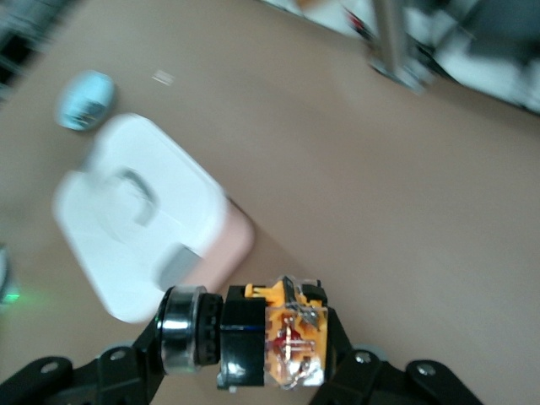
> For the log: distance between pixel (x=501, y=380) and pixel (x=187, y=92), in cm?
That's roughly 77.8 centimeters.
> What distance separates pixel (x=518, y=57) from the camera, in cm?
42.9 centimeters from the camera.
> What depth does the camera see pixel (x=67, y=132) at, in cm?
Close to 95.0 centimeters.
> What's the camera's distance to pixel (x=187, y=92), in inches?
About 30.7 inches.
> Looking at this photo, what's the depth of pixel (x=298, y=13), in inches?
Roughly 27.8 inches.
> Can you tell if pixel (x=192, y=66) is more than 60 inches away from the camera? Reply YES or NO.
NO
